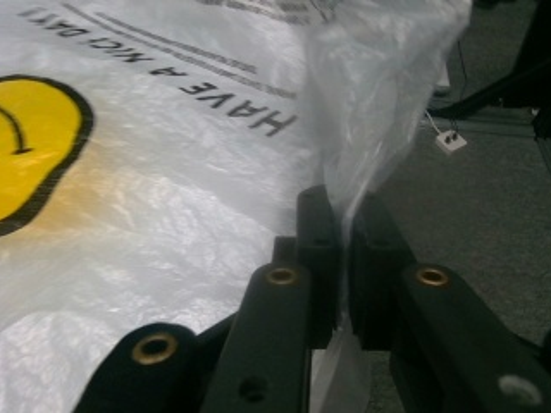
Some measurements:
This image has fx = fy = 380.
Q1. Are the camera and the spot at pixel (217, 341) more than 14 centimeters apart?
A1. No.

Q2. Are the camera and the spot at pixel (93, 396) more than 11 centimeters apart?
A2. No.

Q3. Are the camera and the spot at pixel (531, 129) more than 200 centimeters apart?
A3. No.

Q4. Are the camera and the spot at pixel (350, 265) more than 6.9 centimeters apart?
A4. Yes.

Q5. Are the camera and the spot at pixel (4, 369) more than 5.5 centimeters apart?
A5. Yes.

Q6. Are the camera and the spot at pixel (541, 298) more than 110 centimeters apart?
A6. No.

Q7. In three-dimensional space, how far apart are the spot at pixel (4, 369) and the spot at pixel (217, 341)? [cm] Tell me briefly.
A7. Straight line: 9.0 centimeters.

Q8. So how far is the spot at pixel (350, 265) from the spot at pixel (531, 129)? [cm] Answer in a sentence.
A8. The distance is about 119.2 centimeters.

